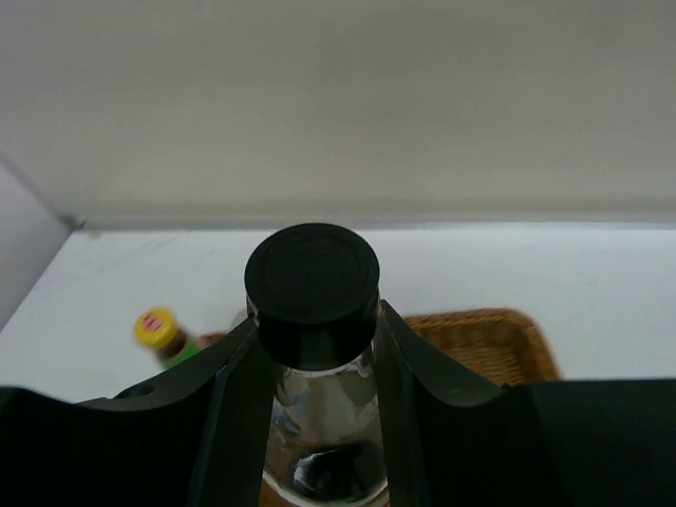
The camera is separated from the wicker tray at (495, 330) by 0.437 m.
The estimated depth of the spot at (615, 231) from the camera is 0.535 m.
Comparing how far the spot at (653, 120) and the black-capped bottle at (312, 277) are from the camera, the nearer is the black-capped bottle at (312, 277).
